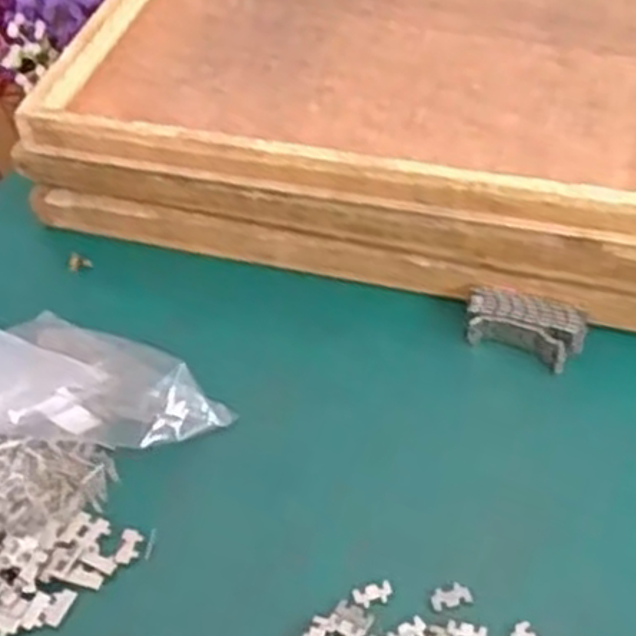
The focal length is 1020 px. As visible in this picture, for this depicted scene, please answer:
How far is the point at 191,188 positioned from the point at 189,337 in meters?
0.087

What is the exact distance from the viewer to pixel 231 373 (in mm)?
571

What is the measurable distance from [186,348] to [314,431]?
3.75 inches

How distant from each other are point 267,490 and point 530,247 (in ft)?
0.624

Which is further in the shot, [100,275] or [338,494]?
[100,275]

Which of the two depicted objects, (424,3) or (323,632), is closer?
(323,632)

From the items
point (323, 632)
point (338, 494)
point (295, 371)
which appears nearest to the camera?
point (323, 632)

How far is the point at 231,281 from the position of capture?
0.618 meters

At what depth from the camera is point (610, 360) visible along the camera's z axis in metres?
0.552

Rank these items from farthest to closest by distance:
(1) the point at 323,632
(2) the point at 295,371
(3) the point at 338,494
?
(2) the point at 295,371 > (3) the point at 338,494 > (1) the point at 323,632

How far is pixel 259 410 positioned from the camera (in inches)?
21.68

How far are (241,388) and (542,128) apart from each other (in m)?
0.229

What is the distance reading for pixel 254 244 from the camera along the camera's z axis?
1.986 ft

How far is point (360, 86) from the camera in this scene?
0.631 m

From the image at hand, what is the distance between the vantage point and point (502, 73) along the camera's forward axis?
62.1 centimetres

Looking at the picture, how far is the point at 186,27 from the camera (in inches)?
26.41

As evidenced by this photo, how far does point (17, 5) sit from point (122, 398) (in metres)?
0.395

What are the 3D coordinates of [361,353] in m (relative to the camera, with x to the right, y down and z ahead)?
(0.025, 0.020, 0.572)

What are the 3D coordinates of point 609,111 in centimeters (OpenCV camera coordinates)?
(17.1, -12.1, 59.2)

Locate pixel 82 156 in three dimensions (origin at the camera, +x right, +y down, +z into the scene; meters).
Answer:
(-0.137, -0.094, 0.602)

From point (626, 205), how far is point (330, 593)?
0.801 ft

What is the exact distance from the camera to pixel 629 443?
52.6 centimetres

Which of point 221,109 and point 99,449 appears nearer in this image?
point 99,449
